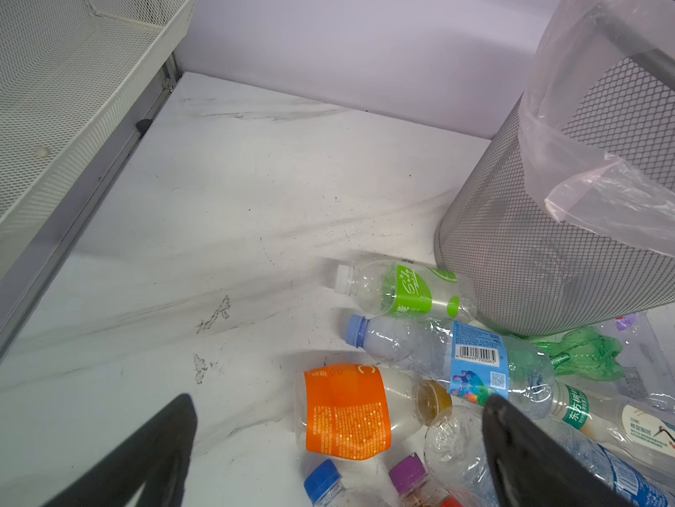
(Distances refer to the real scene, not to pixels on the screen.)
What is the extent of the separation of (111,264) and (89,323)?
0.065m

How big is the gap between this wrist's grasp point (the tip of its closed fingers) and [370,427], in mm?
186

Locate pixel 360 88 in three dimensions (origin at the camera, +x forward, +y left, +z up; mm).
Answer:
(555, -45, 303)

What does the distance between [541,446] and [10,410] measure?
1.303 feet

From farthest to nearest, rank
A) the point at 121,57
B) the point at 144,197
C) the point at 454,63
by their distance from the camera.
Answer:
the point at 454,63 > the point at 144,197 > the point at 121,57

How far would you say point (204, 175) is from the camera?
0.415m

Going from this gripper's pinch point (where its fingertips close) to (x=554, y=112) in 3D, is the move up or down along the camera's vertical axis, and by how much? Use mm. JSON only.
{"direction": "up", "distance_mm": 146}

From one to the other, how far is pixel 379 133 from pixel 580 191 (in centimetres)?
39.0

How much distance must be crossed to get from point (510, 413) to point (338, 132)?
1.625ft

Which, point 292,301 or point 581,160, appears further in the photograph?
point 292,301

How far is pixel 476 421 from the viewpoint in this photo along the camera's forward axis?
0.813ft

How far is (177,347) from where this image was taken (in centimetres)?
30.3

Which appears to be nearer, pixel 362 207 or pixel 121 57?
pixel 121 57

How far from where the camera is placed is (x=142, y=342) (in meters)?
0.300

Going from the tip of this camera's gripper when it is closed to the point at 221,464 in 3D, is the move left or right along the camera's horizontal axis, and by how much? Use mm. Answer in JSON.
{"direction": "left", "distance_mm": 106}

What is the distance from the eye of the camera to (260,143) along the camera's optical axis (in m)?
0.463

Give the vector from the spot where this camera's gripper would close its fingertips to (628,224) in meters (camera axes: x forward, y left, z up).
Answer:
(0.087, -0.189, 0.067)

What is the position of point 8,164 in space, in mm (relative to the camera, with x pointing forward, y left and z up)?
(228, 261, 66)

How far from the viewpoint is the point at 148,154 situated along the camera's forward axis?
1.366 ft

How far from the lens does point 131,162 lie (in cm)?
40.5

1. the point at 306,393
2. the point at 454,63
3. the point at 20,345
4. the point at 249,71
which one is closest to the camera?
the point at 306,393

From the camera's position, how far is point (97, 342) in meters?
0.294

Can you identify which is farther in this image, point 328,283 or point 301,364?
point 328,283

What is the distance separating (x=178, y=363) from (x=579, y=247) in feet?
1.296

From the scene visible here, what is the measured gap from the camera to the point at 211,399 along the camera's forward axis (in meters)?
0.286

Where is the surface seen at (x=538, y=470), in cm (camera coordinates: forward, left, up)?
(7.0, -4.9, -5.0)

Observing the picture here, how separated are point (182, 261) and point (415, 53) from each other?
494 mm
